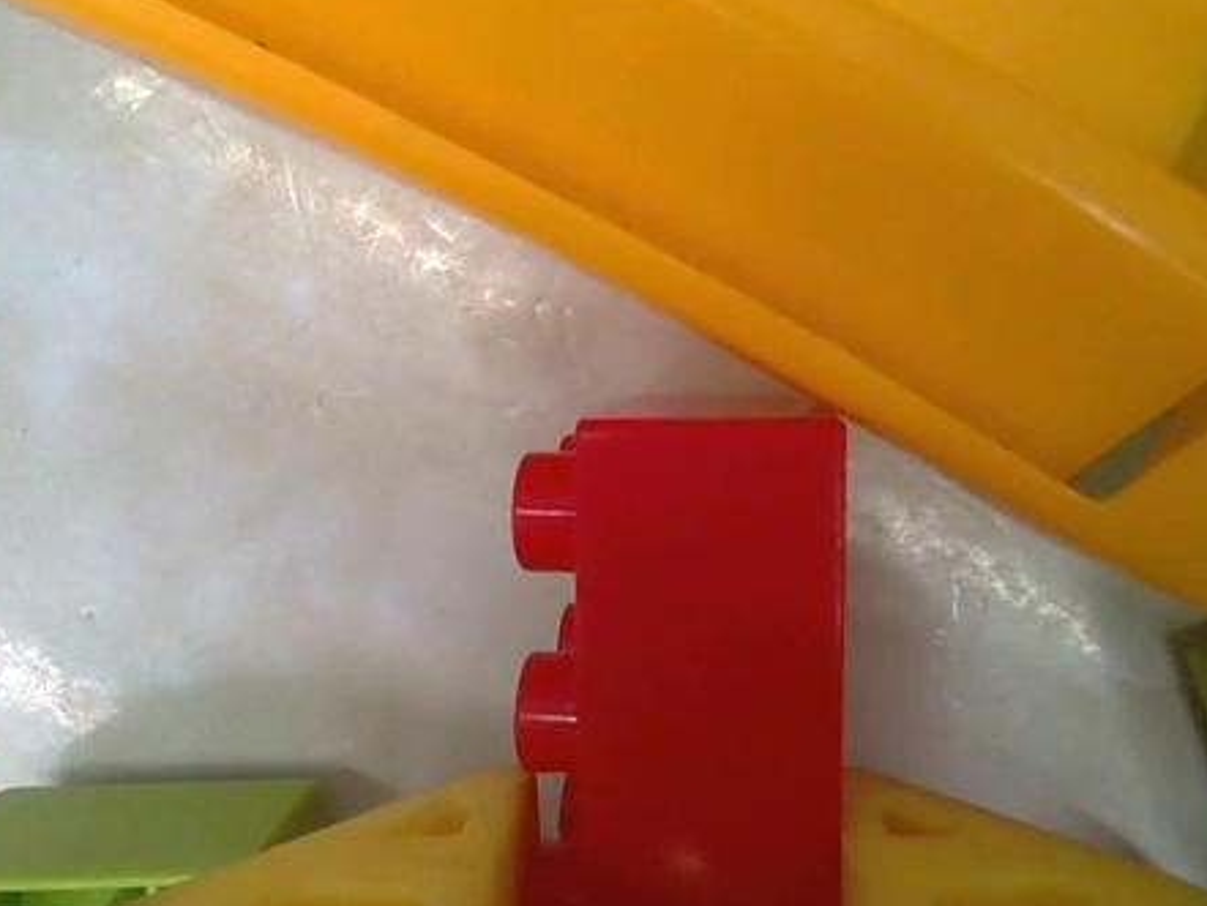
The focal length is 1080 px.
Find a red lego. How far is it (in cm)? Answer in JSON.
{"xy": [684, 705], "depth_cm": 7.5}
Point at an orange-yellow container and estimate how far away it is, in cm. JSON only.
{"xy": [910, 121], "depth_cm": 6.1}
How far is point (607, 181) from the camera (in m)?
0.07
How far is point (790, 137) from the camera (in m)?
0.06
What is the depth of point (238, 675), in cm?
10.9
